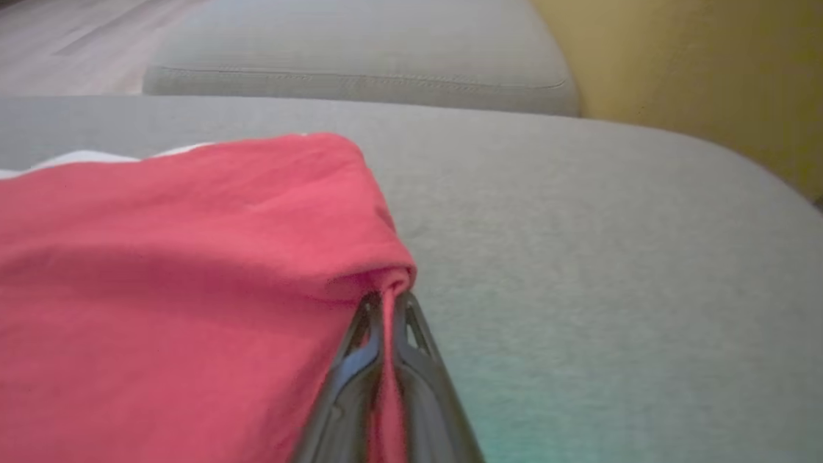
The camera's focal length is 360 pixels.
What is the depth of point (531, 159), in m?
0.24
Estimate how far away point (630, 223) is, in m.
0.20
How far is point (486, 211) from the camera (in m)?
0.20
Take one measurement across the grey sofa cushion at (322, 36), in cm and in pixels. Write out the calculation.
True size: about 51.8 cm
Edges: (177, 29), (558, 48)
Size in pixels = sqrt((558 - 177)^2 + (48 - 29)^2) = 381 px
